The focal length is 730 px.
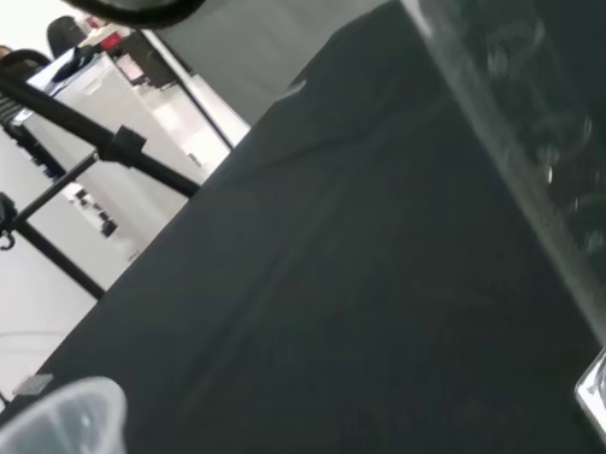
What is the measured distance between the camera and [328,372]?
364 millimetres

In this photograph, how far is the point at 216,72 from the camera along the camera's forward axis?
2160mm

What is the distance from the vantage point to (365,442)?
1.014 ft

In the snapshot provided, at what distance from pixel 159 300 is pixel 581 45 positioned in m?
0.358

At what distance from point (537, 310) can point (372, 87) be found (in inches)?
16.06

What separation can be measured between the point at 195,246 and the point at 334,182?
0.481ft

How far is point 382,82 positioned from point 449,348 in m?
0.395

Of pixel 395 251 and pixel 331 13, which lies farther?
pixel 331 13

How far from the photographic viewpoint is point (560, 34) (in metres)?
0.513

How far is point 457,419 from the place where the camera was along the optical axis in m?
0.286

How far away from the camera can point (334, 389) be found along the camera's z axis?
35.1 cm

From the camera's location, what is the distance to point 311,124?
27.60 inches

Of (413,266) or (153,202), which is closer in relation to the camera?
(413,266)

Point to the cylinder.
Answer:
(547, 170)

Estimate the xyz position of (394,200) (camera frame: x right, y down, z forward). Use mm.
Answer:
(58, -17, 467)

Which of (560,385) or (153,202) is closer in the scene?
(560,385)

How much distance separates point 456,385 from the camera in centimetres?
30.2

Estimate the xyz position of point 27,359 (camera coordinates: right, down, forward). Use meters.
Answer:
(-0.843, 0.407, 2.307)
